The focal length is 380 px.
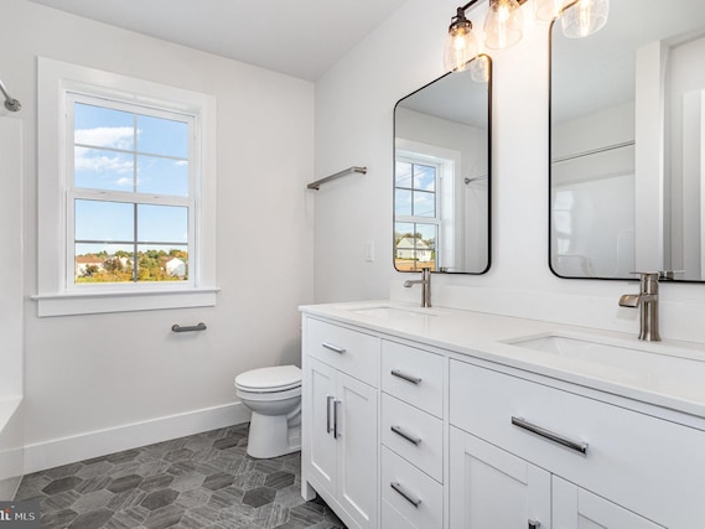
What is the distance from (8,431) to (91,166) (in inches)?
56.6

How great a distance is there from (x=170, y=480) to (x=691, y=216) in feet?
7.81

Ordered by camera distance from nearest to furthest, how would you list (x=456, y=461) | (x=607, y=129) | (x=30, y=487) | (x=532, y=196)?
1. (x=456, y=461)
2. (x=607, y=129)
3. (x=532, y=196)
4. (x=30, y=487)

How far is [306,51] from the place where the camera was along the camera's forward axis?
8.15ft

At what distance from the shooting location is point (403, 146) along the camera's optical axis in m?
2.01

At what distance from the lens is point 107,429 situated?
2.20m

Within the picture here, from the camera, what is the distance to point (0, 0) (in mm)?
1930

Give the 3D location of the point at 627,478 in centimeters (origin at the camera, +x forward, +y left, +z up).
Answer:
(66, -48, -37)

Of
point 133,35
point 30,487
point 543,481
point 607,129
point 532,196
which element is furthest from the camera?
point 133,35

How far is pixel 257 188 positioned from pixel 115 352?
136 cm

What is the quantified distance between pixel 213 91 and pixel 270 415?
82.6 inches

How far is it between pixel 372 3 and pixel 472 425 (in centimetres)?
210

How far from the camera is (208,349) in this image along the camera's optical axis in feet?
8.27

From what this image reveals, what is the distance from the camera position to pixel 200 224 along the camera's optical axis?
250 cm

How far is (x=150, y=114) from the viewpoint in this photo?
241cm

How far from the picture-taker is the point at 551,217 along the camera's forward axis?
136 centimetres

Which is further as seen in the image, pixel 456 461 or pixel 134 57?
pixel 134 57

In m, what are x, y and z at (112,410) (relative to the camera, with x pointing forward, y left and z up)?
(2.22, 1.41, -0.86)

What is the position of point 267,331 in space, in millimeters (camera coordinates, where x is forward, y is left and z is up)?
(2741, 621, -483)

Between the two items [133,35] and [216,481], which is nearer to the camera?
[216,481]

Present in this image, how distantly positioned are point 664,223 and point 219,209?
231 cm

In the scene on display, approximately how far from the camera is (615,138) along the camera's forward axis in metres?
1.19

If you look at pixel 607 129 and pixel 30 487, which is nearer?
pixel 607 129
